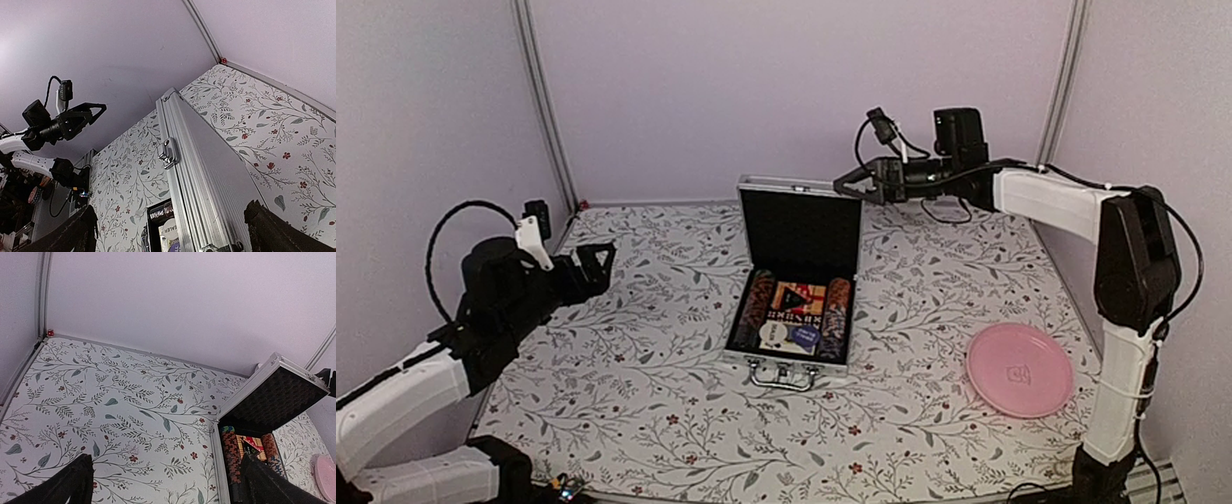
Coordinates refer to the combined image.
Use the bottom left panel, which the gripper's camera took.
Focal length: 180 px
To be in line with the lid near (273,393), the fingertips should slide 8 inches to the right.
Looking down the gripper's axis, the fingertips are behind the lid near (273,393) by 8 inches.
